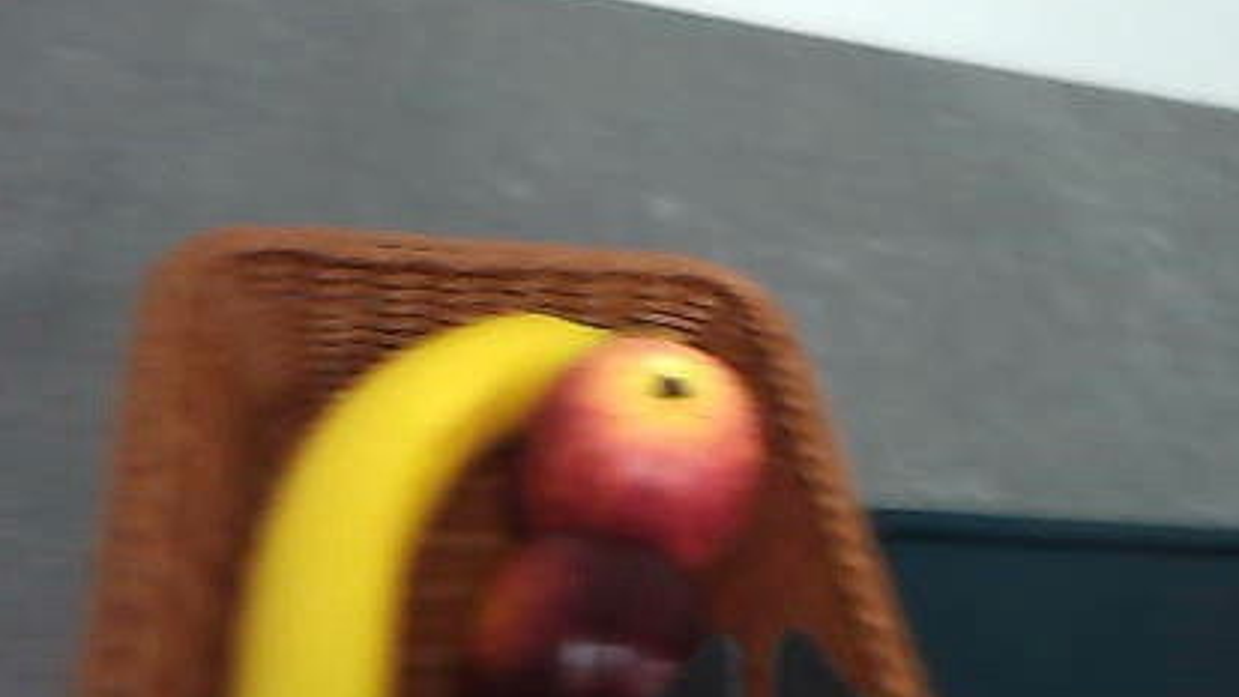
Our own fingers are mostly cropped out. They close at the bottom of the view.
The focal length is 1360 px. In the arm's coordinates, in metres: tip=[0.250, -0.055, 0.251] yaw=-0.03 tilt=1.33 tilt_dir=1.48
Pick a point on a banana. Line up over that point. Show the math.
Banana: pixel (354, 560)
Spot straight below the gripper: below the picture
Error right in the picture ≈ -0.064 m
Error up in the picture ≈ 0.168 m
Picture right, in the arm's axes = (cos(yaw), sin(yaw)) = (cos(-0.03), sin(-0.03)) = (1.000, -0.030)
Picture up, in the arm's axes = (-sin(yaw), cos(yaw)) = (0.030, 1.000)
Move = error right × picture right + error up × picture up = -0.064 × (1.000, -0.030) + 0.168 × (0.030, 1.000) = (-0.059, 0.170) m
Target = tip + move = (0.250, -0.055) + (-0.059, 0.170) = (0.191, 0.115) m
Distance to move = √((-0.059)² + 0.170²) = 0.180 m
Lined up already (within 0.02 m)? 0.180 ≥ 0.02, so no
